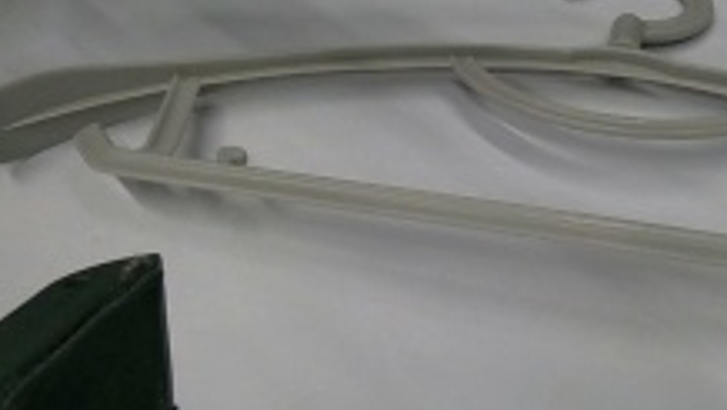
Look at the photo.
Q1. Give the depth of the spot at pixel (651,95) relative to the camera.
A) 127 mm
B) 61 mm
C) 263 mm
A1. C

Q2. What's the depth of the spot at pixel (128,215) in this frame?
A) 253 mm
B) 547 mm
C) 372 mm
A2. A

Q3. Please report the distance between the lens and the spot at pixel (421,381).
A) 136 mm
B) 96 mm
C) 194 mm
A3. C

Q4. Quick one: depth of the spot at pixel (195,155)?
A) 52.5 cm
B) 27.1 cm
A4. B

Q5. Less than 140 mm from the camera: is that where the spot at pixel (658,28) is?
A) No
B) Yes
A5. A

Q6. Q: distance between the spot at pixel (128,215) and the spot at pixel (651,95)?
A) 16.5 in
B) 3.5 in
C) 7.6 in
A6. C

